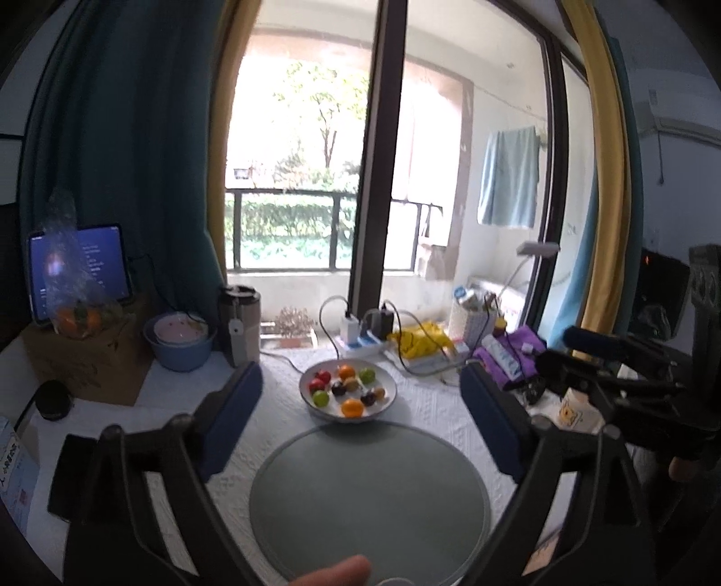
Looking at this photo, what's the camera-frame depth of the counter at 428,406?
about 0.48 meters
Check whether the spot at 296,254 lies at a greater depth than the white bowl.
yes
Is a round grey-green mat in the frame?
yes
